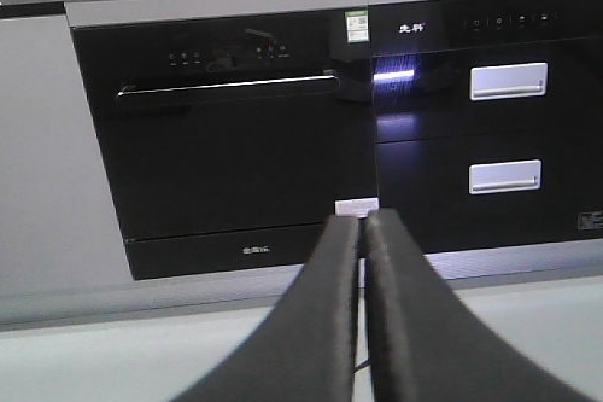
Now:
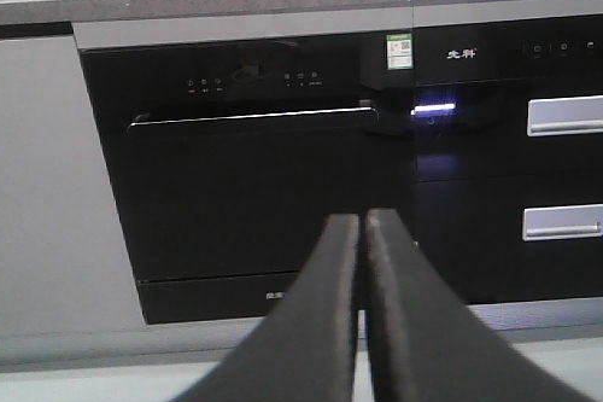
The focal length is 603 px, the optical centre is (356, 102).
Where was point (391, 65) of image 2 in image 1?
[350, 39]
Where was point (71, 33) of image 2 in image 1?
[64, 12]
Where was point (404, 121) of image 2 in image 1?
[369, 88]
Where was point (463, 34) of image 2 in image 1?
[412, 10]
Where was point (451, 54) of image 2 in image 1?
[403, 29]
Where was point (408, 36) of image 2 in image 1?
[364, 13]
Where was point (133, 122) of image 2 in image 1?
[120, 92]
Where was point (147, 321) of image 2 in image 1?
[135, 277]
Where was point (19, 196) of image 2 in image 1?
[16, 162]
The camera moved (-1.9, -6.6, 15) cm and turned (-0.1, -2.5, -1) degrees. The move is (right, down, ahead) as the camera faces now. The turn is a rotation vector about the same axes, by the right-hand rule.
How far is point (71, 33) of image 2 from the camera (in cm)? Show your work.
Match in image 1: (64, 12)
Lens distortion: small
With the camera's turn undone = (64, 12) rotated by (0.1, 2.5, 1) degrees = (97, 8)
Parallax in x = 97 − 71 = 26 px
Pixels from centre = 97 − 356 = -259 px
Depth = (focal length × move right − pixels from centre × move ahead) ÷ parallax = (603 × (-1.9) − (-259) × 15) ÷ 26 = (-1145.7 − (-3885)) ÷ 26 = 2739.3 ÷ 26 = 105.4 cm
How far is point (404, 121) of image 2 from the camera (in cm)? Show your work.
Match in image 1: (369, 88)
Lens distortion: small
With the camera's turn undone = (369, 88) rotated by (0.1, 2.5, 1) degrees = (396, 87)
Parallax in y = 87 − 121 = -34 px
Pixels from centre = 87 − 102 = -15 px
Depth = (focal length × move down − pixels from centre × move ahead) ÷ parallax = (603 × (-6.6) − (-15) × 15) ÷ (-34) = (-3979.8 − (-225)) ÷ (-34) = -3754.8 ÷ (-34) = 110.4 cm
